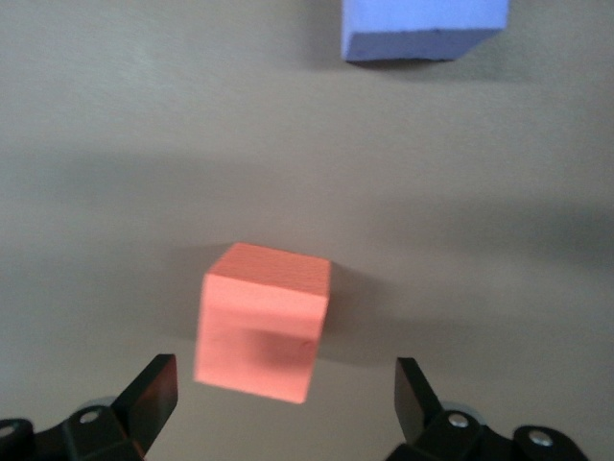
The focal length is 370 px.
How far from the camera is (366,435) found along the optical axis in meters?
0.263

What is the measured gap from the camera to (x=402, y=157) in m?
0.214

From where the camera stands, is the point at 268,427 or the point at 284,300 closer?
the point at 284,300

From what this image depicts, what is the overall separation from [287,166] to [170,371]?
127 mm

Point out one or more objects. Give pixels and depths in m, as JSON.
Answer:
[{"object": "orange block", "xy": [264, 322], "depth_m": 0.179}]

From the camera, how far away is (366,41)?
0.163 m

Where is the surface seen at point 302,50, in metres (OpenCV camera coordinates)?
(-0.004, -0.101, 0.204)

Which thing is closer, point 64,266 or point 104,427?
point 104,427

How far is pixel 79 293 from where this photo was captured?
0.827ft

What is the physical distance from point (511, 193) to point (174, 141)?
0.201 metres

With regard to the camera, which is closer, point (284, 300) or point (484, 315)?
point (284, 300)

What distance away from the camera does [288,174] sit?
221 mm

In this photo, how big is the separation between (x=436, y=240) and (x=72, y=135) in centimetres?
23.1

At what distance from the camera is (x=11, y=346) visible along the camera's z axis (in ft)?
0.876

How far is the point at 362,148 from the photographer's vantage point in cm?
21.4

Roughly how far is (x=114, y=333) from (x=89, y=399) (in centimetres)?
6.1

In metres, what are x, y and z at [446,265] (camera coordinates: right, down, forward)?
(0.084, 0.019, 0.228)

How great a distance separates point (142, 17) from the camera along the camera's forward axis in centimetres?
20.5
